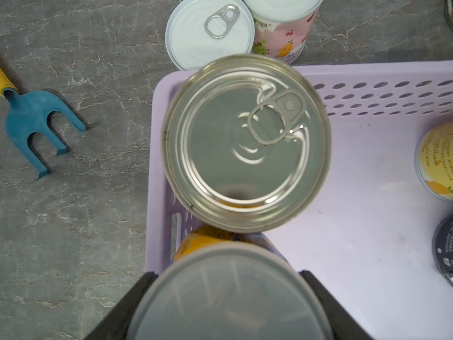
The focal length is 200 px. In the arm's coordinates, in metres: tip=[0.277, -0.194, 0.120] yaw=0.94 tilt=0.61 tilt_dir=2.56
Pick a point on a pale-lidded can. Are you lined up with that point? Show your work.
Pale-lidded can: pixel (246, 143)
Going straight down, the gripper lands at: (226, 238)
Offset right in the image: about 0.012 m
Offset up in the image: about 0.062 m
Image right, in the arm's axes = (cos(yaw), sin(yaw)) = (cos(0.94), sin(0.94)) = (0.590, 0.808)
Image up, in the arm's axes = (-sin(yaw), cos(yaw)) = (-0.808, 0.590)
Move = offset right * image right + offset up * image up = 0.012 * (0.590, 0.808) + 0.062 * (-0.808, 0.590) = (-0.043, 0.046) m
Goal = tip + move = (0.277, -0.194) + (-0.043, 0.046) = (0.234, -0.148) m
Distance to move = sqrt((-0.043)^2 + 0.046^2) = 0.063 m
Lined up (within 0.02 m)? 0.063 >= 0.02, so no
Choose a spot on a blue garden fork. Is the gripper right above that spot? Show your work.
Blue garden fork: pixel (32, 106)
Going straight down, the gripper lands at: (226, 238)
Offset right in the image: about -0.223 m
Offset up in the image: about 0.136 m
Image right, in the arm's axes = (cos(yaw), sin(yaw)) = (cos(0.94), sin(0.94)) = (0.590, 0.808)
Image up, in the arm's axes = (-sin(yaw), cos(yaw)) = (-0.808, 0.590)
Move = offset right * image right + offset up * image up = -0.223 * (0.590, 0.808) + 0.136 * (-0.808, 0.590) = (-0.241, -0.100) m
Goal = tip + move = (0.277, -0.194) + (-0.241, -0.100) = (0.036, -0.294) m
Distance to move = sqrt((-0.241)^2 + (-0.100)^2) = 0.261 m
Lined up (within 0.02 m)? 0.261 >= 0.02, so no
